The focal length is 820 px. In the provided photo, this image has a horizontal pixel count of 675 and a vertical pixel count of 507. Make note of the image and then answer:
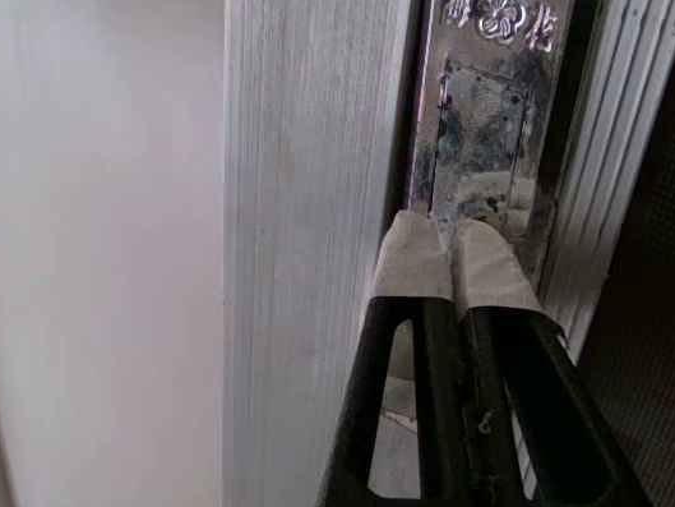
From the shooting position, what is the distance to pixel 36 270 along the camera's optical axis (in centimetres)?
72.3

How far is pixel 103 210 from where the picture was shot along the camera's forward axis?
1.970ft

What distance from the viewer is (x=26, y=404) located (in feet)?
2.886

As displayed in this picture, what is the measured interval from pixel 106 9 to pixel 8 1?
11.4 centimetres

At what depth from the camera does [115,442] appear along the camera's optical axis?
2.505ft

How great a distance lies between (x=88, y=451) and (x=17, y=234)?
22.9 cm

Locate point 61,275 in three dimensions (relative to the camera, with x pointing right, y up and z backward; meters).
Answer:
(-0.224, -0.018, -0.692)

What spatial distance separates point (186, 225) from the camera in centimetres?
53.9

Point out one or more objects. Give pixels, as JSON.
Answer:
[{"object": "small latch", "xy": [498, 88]}]

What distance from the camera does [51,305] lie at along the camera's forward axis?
28.84 inches

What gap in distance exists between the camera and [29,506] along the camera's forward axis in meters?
1.016

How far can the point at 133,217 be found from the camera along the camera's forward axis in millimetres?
578

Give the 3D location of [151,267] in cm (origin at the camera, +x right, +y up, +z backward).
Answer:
(-12.9, -1.0, -58.8)
